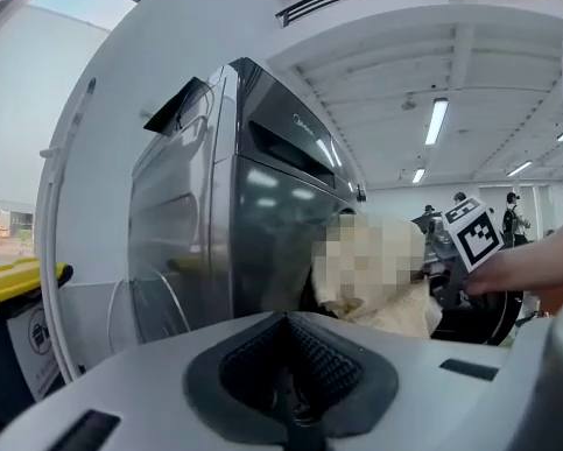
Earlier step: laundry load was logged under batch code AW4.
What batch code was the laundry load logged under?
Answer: AW4
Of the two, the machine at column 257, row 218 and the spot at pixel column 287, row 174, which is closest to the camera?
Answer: the machine at column 257, row 218
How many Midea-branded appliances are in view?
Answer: Just one
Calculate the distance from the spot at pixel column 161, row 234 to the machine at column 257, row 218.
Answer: around 16.1 cm
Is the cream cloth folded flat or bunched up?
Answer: The cream cloth is bunched up.
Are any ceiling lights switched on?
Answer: Yes, the ceiling lights are on.
